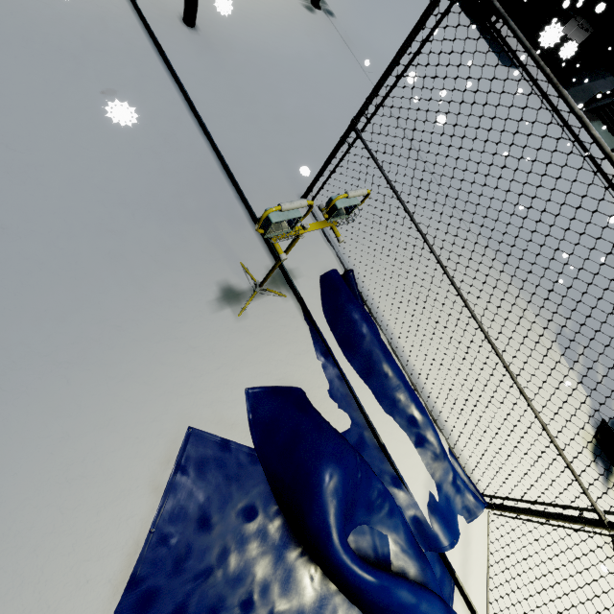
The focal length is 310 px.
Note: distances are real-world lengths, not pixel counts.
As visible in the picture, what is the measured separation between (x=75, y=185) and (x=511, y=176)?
12153mm

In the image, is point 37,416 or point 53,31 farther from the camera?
point 53,31

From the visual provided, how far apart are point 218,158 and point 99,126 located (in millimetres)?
1504

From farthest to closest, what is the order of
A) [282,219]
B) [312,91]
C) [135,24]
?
[312,91]
[135,24]
[282,219]

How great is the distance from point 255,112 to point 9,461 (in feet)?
18.1

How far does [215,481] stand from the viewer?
3041mm

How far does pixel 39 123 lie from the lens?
11.8 feet

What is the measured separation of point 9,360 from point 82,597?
2012mm

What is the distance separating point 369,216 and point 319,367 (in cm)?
301

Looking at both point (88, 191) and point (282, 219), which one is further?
point (88, 191)

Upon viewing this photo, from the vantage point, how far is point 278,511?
10.5ft

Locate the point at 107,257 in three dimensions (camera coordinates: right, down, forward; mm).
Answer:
(-2207, -548, 3404)

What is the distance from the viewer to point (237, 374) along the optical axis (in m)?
3.56

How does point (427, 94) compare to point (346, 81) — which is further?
point (427, 94)

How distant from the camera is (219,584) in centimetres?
275

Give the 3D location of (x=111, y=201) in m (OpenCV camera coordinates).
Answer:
(-2.33, -1.25, 3.66)

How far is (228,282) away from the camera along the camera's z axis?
396 centimetres

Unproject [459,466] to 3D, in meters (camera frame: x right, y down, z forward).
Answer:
(2.13, 2.24, 4.30)

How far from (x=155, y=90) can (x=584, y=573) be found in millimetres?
9792

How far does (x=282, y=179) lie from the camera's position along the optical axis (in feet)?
16.0

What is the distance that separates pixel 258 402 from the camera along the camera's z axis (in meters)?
3.51

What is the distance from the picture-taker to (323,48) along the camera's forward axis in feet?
23.5

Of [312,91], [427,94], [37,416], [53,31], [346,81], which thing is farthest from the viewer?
[427,94]
